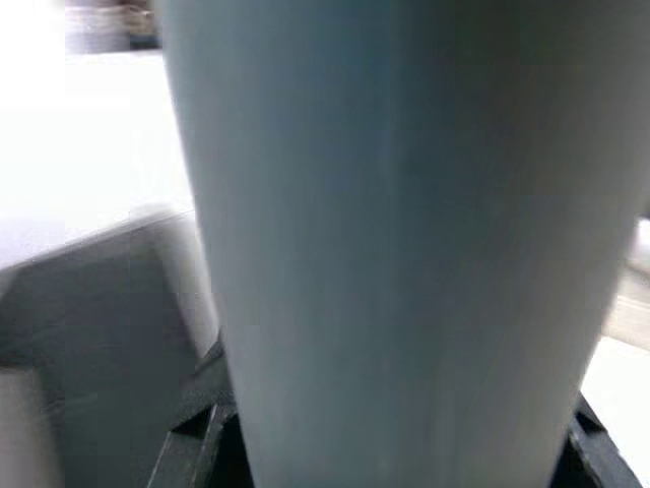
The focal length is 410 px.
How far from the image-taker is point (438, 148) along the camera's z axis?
0.04 m

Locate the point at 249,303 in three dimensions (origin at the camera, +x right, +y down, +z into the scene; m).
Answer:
(-0.010, 0.009, 0.055)

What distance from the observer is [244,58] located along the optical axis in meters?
0.04

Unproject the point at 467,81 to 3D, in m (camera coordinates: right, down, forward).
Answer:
(0.013, -0.015, 0.039)

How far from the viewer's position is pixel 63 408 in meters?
0.29

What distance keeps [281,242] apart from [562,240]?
0.03m

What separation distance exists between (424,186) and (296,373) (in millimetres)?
31

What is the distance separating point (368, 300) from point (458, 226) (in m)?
0.01

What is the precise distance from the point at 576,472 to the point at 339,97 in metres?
0.07

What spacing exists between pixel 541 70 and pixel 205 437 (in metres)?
0.07

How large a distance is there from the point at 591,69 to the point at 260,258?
1.60 inches

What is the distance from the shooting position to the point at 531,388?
0.06 m

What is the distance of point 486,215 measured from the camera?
43 millimetres

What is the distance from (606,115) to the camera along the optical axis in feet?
0.14

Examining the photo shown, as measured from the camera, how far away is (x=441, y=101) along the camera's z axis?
0.129 feet

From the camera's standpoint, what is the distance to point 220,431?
6.3 centimetres

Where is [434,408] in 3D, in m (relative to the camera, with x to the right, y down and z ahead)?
(0.014, 0.023, 0.055)

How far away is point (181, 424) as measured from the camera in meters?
0.07
